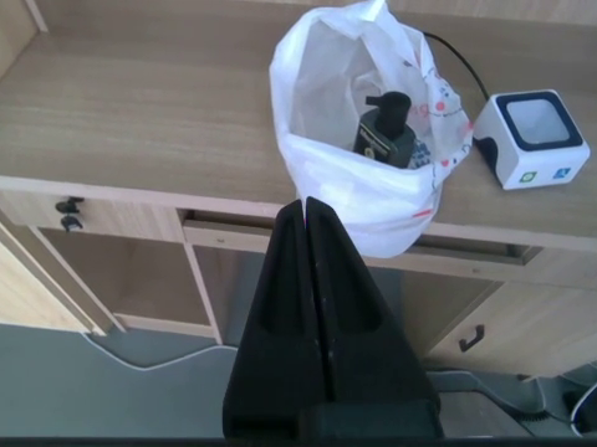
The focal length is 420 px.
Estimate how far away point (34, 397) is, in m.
1.078
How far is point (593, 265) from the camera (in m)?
0.572
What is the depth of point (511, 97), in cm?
54.1
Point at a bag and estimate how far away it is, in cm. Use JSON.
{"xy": [353, 56], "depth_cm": 62.3}
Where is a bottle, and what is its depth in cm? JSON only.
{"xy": [386, 135], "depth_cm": 45.6}
